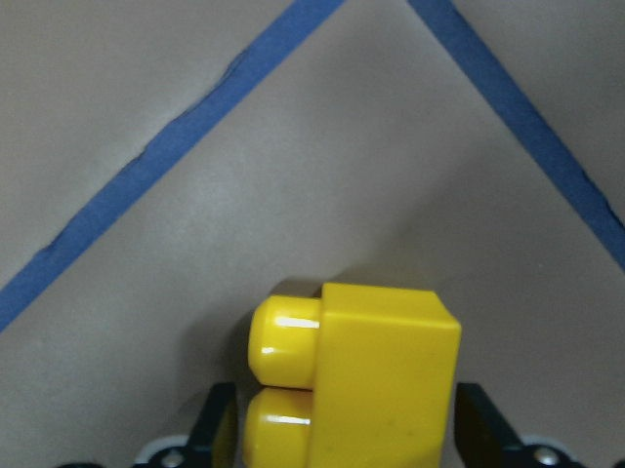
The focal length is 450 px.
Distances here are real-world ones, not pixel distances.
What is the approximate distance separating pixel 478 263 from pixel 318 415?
0.071 m

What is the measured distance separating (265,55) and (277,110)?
0.66 inches

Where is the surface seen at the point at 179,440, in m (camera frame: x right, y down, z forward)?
(-0.035, 0.053, 0.116)

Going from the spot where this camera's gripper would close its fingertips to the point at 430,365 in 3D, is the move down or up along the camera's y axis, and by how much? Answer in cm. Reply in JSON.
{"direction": "up", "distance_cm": 2.3}

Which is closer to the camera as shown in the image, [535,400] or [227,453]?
[227,453]

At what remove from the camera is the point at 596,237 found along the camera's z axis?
0.484 ft

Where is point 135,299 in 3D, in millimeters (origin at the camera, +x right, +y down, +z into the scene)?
(-60, 21, 151)

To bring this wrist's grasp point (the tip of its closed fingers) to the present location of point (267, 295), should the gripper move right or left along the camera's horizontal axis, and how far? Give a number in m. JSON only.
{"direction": "left", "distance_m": 0.028}

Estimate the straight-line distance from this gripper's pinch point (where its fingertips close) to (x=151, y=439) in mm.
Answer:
72

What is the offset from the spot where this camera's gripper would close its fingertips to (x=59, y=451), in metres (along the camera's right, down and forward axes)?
(-0.104, 0.020, 0.001)

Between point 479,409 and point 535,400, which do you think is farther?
point 535,400

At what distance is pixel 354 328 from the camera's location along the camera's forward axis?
0.121m

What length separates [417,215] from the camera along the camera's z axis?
0.146 meters

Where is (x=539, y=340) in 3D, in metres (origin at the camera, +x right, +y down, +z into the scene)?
(0.076, 0.036, 0.154)

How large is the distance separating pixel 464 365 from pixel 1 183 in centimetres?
16.4

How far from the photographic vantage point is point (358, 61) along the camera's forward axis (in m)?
0.137

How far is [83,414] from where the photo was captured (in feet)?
0.522

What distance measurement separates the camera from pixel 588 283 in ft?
0.493

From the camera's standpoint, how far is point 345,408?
125 millimetres

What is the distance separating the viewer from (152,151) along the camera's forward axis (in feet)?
0.467

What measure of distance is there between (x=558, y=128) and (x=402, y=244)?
6.0cm

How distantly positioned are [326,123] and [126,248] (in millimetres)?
76

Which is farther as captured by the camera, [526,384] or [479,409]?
[526,384]

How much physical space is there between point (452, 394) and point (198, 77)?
134 millimetres

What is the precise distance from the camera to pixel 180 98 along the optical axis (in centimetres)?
13.9
